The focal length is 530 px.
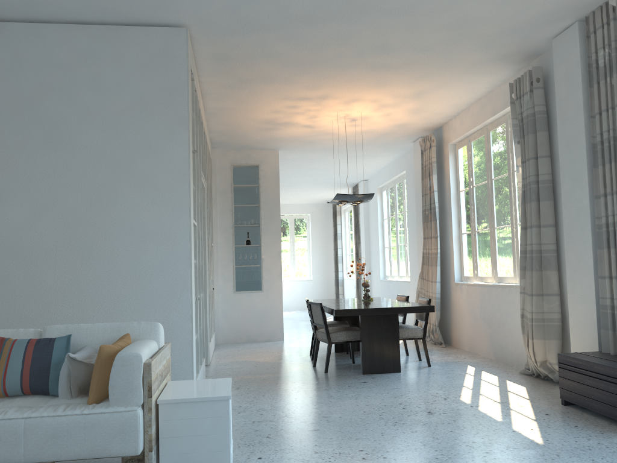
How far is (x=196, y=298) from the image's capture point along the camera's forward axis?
4.92 m

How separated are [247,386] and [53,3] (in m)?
3.78

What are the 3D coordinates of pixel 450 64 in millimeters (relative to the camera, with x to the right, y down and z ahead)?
(1471, -1798, 5541)

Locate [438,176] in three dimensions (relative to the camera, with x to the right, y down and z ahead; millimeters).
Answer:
(1979, -939, 8107)

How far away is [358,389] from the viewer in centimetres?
509

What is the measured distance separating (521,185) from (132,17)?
4.04 m

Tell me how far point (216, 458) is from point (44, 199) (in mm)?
2600

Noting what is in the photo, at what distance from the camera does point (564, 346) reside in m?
5.09

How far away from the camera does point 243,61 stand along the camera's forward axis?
5283 millimetres

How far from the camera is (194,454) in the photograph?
2793 millimetres

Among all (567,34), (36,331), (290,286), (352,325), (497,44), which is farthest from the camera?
(290,286)

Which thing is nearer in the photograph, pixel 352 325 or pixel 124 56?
pixel 124 56

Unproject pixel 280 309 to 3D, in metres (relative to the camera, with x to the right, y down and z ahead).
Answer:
(-0.47, 1.20, 8.98)

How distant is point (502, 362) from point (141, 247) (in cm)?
436

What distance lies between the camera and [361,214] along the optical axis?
12.6 meters

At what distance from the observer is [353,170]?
36.7ft

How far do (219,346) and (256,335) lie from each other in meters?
0.70

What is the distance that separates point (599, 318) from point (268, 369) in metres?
3.54

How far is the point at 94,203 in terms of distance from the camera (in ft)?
14.0

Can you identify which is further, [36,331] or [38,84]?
[38,84]

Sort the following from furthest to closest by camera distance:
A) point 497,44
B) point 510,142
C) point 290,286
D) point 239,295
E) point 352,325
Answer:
1. point 290,286
2. point 239,295
3. point 352,325
4. point 510,142
5. point 497,44

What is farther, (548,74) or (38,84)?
(548,74)

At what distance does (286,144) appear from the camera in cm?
880
